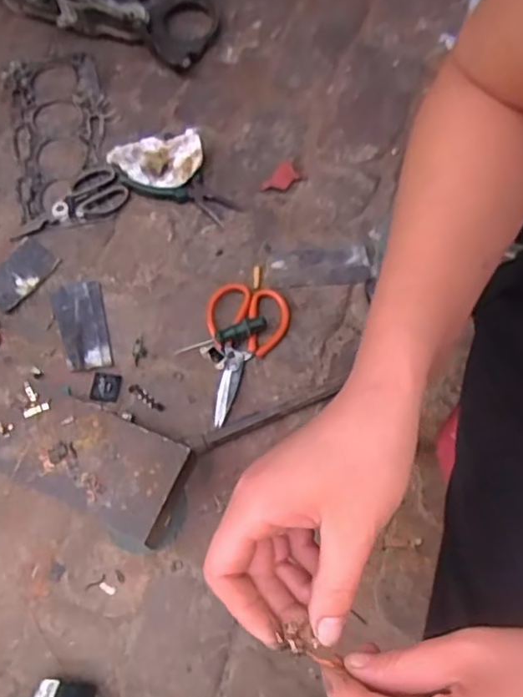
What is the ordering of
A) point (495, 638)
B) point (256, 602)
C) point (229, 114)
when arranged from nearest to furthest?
1. point (495, 638)
2. point (256, 602)
3. point (229, 114)

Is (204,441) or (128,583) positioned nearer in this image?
(128,583)

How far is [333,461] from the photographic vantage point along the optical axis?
28.0 centimetres

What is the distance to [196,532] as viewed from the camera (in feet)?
2.363

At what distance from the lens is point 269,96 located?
40.09 inches

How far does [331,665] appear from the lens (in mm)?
278

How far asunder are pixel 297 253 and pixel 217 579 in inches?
25.21

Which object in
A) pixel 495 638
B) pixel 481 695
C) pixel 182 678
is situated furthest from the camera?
pixel 182 678

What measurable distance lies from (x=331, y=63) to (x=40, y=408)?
713 mm

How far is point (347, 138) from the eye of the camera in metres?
0.976

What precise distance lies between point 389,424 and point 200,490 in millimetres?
493

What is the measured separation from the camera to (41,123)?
96.6 centimetres

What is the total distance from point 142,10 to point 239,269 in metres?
0.462

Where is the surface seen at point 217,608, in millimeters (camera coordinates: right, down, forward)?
(-49, 293, 668)

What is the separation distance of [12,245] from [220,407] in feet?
1.263

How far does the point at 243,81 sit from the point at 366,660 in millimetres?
948

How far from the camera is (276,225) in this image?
2.990ft

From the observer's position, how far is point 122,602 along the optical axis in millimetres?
673

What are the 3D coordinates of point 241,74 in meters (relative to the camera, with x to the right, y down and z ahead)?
(-0.036, -0.434, 1.037)

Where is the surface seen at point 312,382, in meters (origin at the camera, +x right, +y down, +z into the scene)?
(0.065, 0.046, 0.799)

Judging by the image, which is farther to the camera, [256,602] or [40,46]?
[40,46]

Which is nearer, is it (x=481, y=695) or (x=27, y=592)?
(x=481, y=695)

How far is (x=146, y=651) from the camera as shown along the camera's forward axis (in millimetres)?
650
